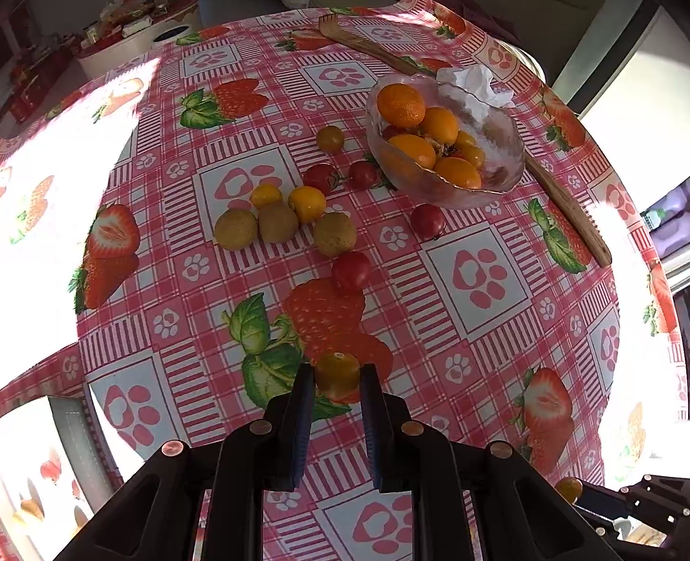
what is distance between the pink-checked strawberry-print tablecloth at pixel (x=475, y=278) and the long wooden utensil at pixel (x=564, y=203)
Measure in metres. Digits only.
0.155
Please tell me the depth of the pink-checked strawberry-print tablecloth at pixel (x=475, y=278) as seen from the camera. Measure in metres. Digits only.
0.190
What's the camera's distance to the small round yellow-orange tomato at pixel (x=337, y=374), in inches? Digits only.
4.5
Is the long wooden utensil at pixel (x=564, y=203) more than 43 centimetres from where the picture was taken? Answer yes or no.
no
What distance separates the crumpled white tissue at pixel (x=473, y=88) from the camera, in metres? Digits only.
0.233
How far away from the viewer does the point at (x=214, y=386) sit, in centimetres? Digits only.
14.6
